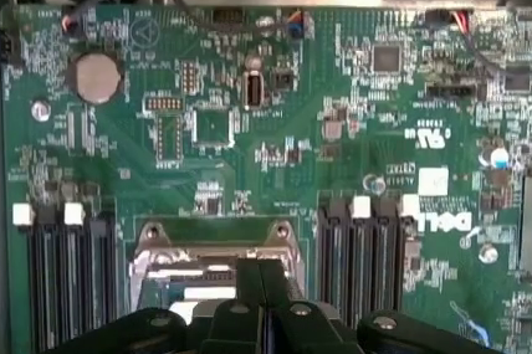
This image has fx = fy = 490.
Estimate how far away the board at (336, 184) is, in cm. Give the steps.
Physical size ≈ 22.4 cm
Edges: (6, 181), (523, 187)
Apparent size = sqrt((523 - 6)^2 + (187 - 181)^2) = 517 px
Depth = focal length * physical size / apparent size = 490 * 22.4 / 517 = 21.2 cm
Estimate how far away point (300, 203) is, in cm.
21.1
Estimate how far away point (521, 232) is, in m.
0.215
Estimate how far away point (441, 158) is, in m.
0.211
